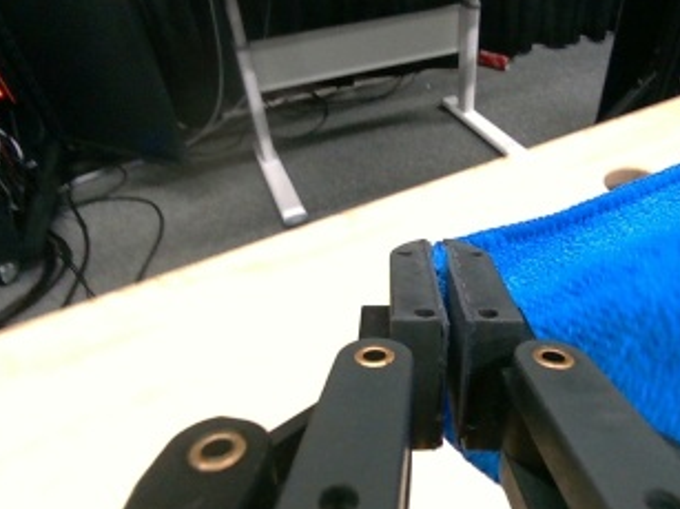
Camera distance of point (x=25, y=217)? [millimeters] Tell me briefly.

Point (x=25, y=217) appears at a camera distance of 1348 mm.

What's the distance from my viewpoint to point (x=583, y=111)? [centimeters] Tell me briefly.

Point (x=583, y=111) lies at roughly 171.5 cm from the camera.

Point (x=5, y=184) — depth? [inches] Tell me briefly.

Point (x=5, y=184) has a depth from the camera of 52.4 in.

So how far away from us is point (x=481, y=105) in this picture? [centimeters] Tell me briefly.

The camera is separated from point (x=481, y=105) by 182.5 cm.

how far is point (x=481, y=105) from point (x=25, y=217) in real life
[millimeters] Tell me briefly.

The segment joining point (x=25, y=217) and point (x=481, y=105) has a length of 1535 mm.

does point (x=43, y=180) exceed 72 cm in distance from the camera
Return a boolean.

true

